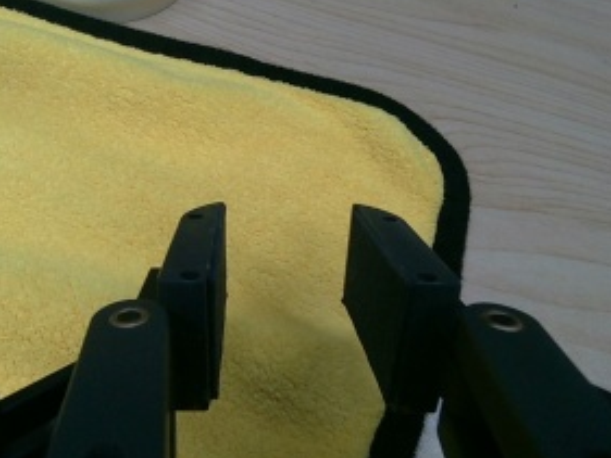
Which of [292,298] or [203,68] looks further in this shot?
[203,68]

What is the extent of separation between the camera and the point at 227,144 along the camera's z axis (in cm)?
15.5

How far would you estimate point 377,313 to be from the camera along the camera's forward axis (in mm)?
86

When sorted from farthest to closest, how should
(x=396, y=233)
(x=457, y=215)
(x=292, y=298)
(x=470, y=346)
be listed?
(x=457, y=215), (x=292, y=298), (x=396, y=233), (x=470, y=346)

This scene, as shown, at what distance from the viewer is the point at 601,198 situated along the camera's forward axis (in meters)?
0.17

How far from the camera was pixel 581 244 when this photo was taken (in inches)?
6.09

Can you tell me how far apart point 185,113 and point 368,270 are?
0.10 meters

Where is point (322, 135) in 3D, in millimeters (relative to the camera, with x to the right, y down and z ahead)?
(6, -32, 163)

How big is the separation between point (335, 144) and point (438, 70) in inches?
2.44

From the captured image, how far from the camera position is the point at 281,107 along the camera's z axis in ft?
0.55

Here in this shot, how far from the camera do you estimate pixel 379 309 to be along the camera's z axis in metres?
0.09

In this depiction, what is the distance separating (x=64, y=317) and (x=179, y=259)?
0.06 metres

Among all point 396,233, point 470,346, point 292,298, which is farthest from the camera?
point 292,298

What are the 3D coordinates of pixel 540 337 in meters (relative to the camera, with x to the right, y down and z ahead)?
(0.032, 0.015, 0.069)

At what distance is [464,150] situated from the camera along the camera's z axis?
0.557ft

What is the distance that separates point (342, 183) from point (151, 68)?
3.29 inches

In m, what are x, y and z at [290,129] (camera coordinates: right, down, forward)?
(-0.006, -0.034, 0.163)

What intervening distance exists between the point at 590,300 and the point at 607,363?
1.8 cm

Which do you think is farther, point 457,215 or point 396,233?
point 457,215

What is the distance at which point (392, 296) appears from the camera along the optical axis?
0.08 metres

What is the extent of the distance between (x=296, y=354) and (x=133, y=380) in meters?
0.07

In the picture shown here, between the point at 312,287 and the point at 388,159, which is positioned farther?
the point at 388,159

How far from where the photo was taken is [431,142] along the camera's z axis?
0.555ft
